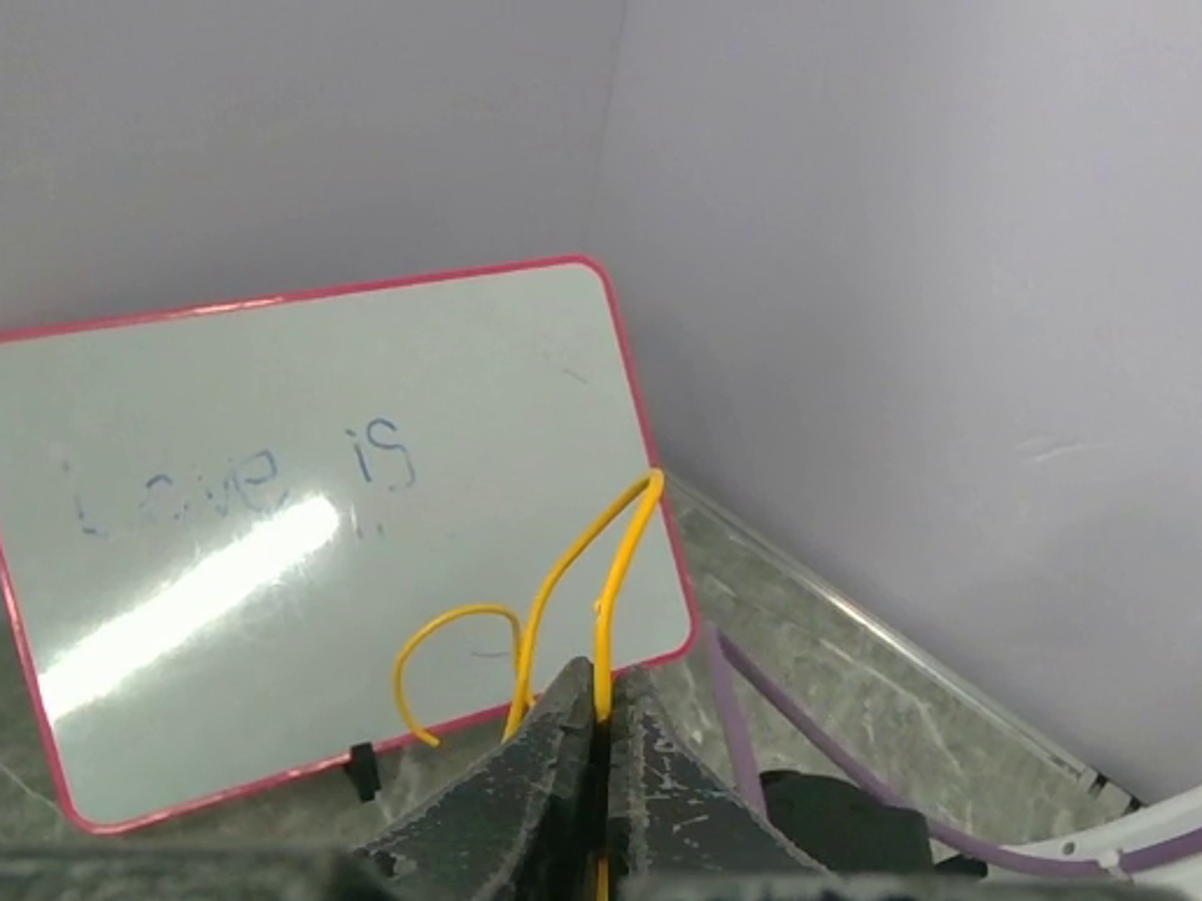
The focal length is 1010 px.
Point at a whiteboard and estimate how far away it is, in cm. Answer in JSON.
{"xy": [280, 471], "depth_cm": 63.4}
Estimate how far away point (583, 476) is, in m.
0.712
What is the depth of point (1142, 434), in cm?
68.6
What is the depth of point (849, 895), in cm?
3.4
